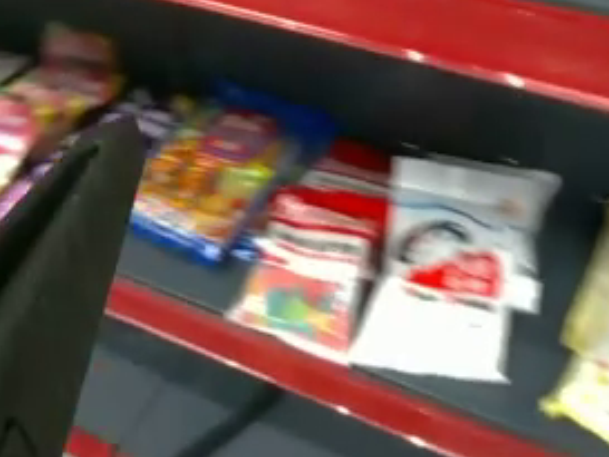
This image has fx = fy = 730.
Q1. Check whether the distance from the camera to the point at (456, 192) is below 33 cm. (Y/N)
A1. N

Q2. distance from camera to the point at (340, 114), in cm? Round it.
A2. about 87 cm

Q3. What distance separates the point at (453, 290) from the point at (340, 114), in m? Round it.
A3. about 0.30 m

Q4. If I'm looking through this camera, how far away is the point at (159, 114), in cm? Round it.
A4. about 91 cm

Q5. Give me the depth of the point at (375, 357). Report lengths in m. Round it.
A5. about 0.67 m

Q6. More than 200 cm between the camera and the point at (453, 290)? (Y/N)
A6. N

